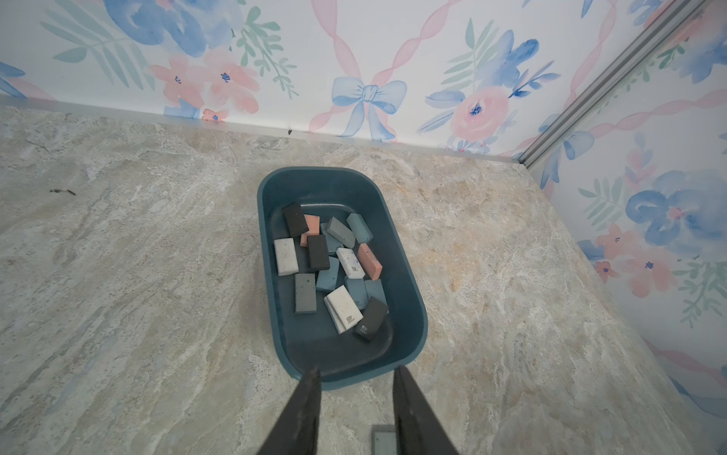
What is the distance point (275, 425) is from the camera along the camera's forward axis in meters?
0.068

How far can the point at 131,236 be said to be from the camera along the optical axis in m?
0.291

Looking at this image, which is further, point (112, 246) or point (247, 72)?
point (247, 72)

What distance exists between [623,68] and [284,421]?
0.815 meters

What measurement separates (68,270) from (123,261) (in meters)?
0.043

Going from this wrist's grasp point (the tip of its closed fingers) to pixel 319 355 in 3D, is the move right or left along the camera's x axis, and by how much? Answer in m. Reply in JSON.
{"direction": "left", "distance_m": 0.044}

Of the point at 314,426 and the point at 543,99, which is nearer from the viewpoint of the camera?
the point at 314,426

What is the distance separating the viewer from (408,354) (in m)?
0.258

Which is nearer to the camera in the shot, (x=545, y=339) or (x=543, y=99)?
(x=545, y=339)

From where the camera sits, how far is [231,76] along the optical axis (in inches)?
15.55

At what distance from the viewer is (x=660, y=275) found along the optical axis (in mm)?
497

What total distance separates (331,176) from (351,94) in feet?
0.637

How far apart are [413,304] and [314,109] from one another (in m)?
0.367

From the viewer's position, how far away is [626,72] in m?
0.530

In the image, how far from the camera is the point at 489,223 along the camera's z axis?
1.667 feet

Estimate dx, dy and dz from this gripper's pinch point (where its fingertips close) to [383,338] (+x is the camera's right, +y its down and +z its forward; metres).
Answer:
(0.031, 0.075, 0.222)

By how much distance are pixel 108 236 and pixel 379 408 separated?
350 millimetres

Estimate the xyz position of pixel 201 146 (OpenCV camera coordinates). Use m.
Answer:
(-0.236, -0.119, 0.384)

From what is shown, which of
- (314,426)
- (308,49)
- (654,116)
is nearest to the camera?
(314,426)

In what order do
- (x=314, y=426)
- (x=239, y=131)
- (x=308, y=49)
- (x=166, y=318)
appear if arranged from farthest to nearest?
(x=239, y=131), (x=308, y=49), (x=166, y=318), (x=314, y=426)

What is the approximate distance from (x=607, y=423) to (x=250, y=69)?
0.716 meters

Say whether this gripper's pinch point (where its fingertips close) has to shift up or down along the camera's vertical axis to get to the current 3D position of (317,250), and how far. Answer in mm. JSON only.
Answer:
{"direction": "up", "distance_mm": 27}

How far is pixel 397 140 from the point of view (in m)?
0.573

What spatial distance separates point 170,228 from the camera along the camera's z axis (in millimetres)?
308

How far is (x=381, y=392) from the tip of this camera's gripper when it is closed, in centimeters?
23.1

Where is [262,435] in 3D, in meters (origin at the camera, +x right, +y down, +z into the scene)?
(-0.090, 0.180, 0.239)

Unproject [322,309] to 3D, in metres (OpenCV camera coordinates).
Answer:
(-0.044, 0.089, 0.312)
